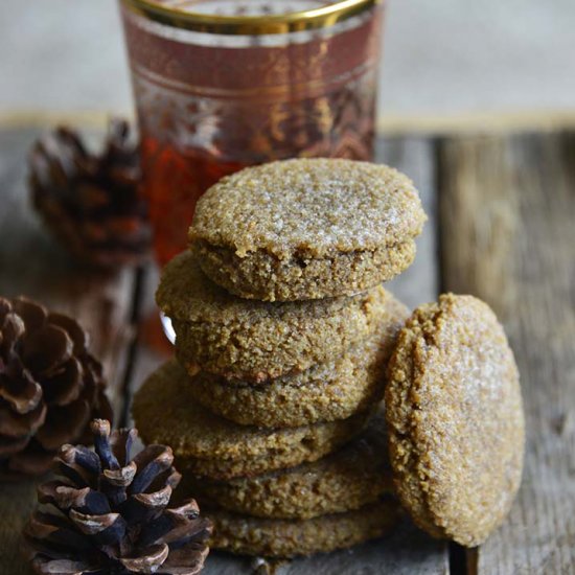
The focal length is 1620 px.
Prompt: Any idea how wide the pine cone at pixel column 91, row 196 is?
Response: 3.4 cm.

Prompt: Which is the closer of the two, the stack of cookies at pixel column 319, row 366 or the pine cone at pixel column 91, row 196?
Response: The stack of cookies.

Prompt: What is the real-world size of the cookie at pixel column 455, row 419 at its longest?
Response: 5.9 cm.

